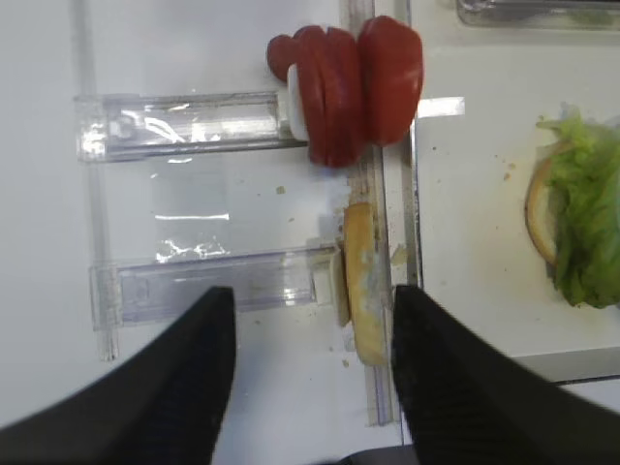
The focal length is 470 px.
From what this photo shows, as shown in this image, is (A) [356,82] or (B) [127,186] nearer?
(A) [356,82]

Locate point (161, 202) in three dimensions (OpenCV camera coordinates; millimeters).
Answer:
(-94, -5, 298)

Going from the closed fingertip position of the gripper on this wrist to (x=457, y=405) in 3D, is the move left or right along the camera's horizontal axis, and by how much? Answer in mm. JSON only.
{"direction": "right", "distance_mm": 22}

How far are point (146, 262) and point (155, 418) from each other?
0.249 meters

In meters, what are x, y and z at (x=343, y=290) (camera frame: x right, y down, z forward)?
(0.017, 0.042, 0.252)

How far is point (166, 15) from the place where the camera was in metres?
0.296

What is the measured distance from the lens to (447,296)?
1.022 ft

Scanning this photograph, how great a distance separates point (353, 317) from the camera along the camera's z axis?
224 millimetres

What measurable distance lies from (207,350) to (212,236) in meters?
0.213

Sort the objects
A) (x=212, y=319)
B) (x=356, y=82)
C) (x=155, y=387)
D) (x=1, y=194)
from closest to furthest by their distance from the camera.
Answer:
1. (x=155, y=387)
2. (x=212, y=319)
3. (x=356, y=82)
4. (x=1, y=194)

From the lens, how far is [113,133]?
0.966 feet

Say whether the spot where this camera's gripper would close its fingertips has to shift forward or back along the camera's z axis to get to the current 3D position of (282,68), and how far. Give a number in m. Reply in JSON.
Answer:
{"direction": "forward", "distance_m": 0.145}

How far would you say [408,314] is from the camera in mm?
101

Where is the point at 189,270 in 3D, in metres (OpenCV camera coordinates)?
(-0.077, 0.038, 0.301)

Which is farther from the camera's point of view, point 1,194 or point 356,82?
point 1,194

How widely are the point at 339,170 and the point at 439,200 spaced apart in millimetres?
68

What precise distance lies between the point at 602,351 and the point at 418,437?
282 mm

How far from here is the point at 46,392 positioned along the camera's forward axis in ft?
0.974

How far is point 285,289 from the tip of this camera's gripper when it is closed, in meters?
0.187

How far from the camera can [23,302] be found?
11.56 inches

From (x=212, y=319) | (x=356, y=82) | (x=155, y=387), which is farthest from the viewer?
(x=356, y=82)

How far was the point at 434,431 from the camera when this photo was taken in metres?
0.088

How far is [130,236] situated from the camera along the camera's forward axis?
0.297 meters

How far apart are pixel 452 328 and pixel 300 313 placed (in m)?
0.222

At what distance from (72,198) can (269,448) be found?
0.202 meters

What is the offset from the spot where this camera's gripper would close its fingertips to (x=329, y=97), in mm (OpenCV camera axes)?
(8, -85, 120)

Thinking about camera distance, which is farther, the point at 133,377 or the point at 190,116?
the point at 190,116
